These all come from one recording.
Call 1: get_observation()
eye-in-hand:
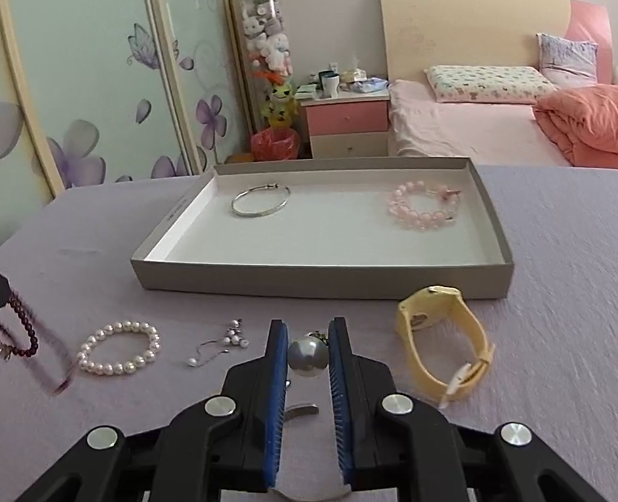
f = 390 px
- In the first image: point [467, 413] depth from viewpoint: 20.9 cm
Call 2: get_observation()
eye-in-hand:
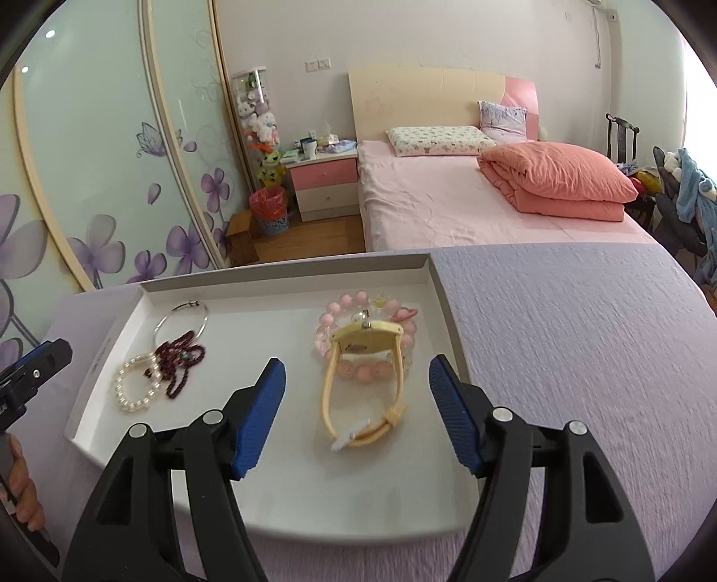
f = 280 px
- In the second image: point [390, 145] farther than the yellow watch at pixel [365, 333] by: 150.6 cm
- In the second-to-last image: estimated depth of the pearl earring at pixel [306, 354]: 11.9 cm
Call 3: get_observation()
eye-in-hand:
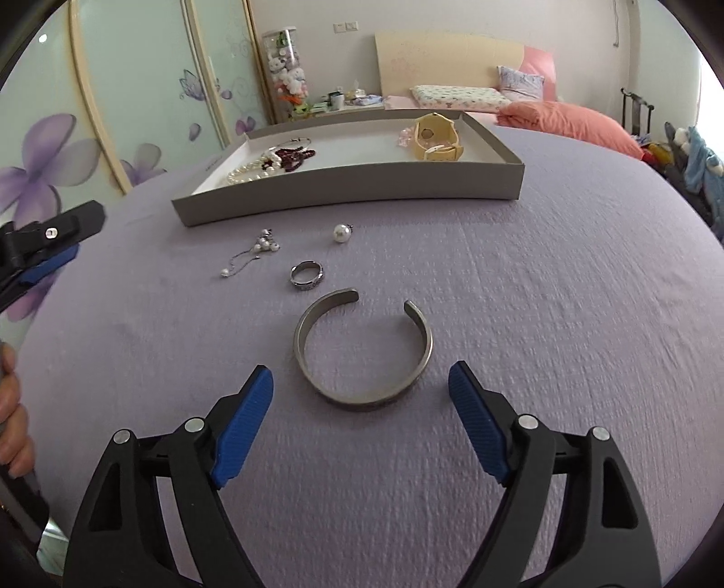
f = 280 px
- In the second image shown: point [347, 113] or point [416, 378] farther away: point [347, 113]
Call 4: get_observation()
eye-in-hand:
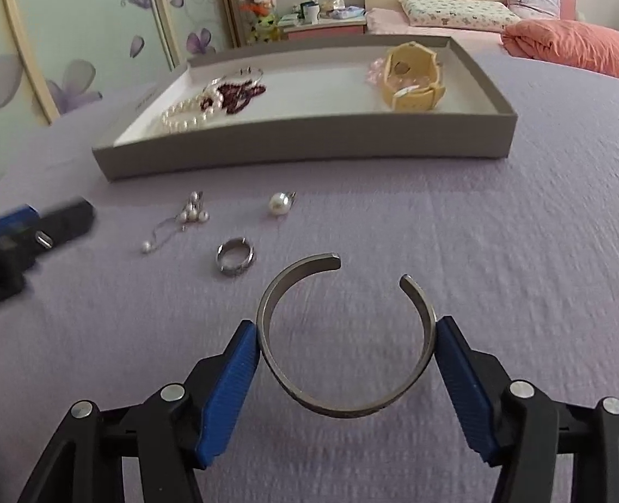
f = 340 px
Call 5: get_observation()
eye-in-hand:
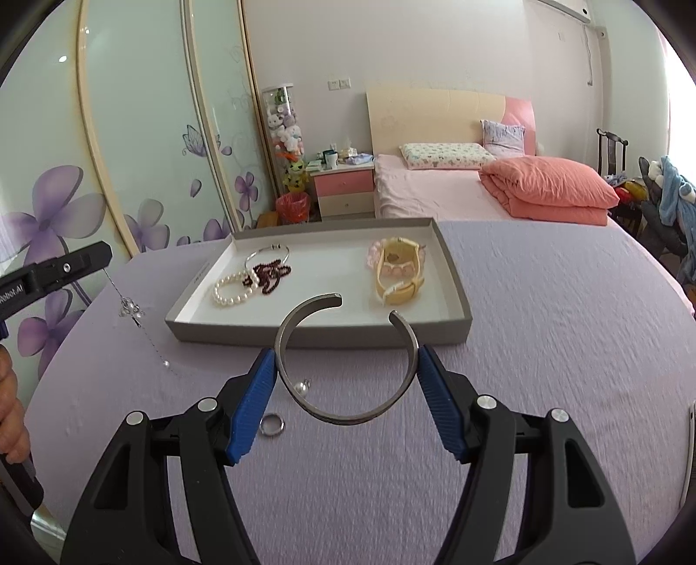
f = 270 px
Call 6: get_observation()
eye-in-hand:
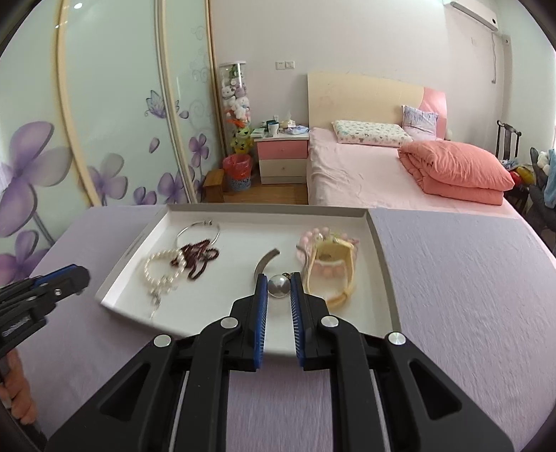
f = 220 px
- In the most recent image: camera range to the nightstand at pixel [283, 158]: 188.5 cm
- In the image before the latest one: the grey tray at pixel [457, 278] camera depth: 26.3 cm
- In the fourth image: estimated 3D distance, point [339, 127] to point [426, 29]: 165.5 cm
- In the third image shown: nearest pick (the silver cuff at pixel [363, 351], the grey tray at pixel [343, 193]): the silver cuff
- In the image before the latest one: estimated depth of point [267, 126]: 186.2 cm
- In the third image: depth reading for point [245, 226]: 22.7 cm
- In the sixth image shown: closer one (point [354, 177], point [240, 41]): point [354, 177]
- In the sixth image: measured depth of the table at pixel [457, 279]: 21.6 cm
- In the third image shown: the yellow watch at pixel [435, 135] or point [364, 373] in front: point [364, 373]
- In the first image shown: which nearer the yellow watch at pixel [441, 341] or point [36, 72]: the yellow watch at pixel [441, 341]
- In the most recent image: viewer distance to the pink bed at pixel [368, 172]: 117.9 cm
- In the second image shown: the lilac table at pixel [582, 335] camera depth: 18.4 cm
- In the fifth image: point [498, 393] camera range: 18.8 cm
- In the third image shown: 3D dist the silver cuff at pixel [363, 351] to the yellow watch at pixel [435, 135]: 26.8 cm
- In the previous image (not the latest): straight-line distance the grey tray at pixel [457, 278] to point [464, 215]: 97.4 cm
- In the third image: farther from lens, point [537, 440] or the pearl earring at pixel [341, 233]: the pearl earring at pixel [341, 233]
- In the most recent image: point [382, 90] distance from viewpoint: 162.3 cm
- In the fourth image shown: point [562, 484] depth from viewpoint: 7.8 cm
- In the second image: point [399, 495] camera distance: 12.5 cm
